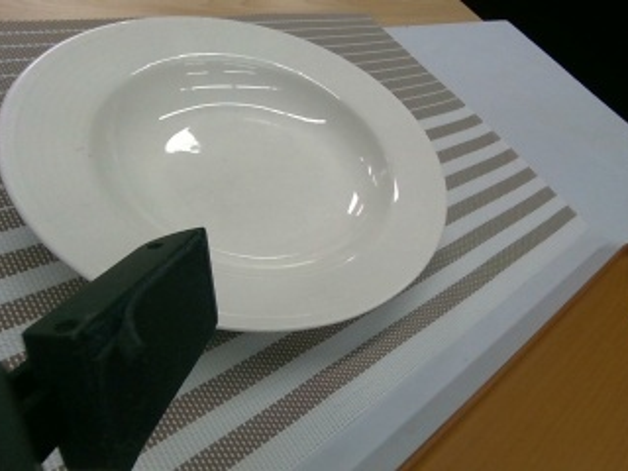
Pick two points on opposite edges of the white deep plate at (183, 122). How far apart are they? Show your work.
Real span ≈ 20.2 cm
Edges: (10, 90), (433, 246)
Span in the image = √((433 − 10)² + (246 − 90)²) = 451 px
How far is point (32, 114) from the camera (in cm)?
18.0
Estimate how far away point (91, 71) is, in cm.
20.9
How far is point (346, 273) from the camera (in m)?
0.199
